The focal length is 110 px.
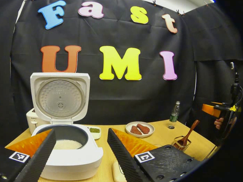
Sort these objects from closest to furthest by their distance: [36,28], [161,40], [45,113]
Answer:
[45,113]
[36,28]
[161,40]

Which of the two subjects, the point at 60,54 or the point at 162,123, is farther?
the point at 162,123

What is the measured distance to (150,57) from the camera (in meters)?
0.905

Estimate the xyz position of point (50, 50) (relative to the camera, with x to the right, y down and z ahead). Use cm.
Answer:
(-50.7, -34.6, 63.4)

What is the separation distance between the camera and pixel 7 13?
27.4cm

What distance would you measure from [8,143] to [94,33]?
1272 millimetres

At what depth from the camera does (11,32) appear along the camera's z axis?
39.3 centimetres

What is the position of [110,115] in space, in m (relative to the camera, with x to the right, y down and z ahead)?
(-0.076, 0.217, 0.854)

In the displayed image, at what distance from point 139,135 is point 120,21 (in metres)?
0.984

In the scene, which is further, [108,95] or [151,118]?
[151,118]

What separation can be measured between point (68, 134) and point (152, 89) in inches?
30.15

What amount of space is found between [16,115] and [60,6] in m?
1.157

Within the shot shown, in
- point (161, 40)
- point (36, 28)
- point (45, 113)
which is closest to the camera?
point (45, 113)

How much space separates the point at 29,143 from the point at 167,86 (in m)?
1.056

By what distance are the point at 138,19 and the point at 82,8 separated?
530 millimetres

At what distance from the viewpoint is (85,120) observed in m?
0.791

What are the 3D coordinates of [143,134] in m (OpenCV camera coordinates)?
(0.155, 0.302, 0.641)

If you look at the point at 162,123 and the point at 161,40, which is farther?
the point at 161,40

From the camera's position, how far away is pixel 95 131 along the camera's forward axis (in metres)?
0.620

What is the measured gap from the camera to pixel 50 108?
351mm

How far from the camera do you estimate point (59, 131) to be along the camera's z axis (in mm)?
359

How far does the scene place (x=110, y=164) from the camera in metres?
0.368

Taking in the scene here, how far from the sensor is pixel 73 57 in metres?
0.709
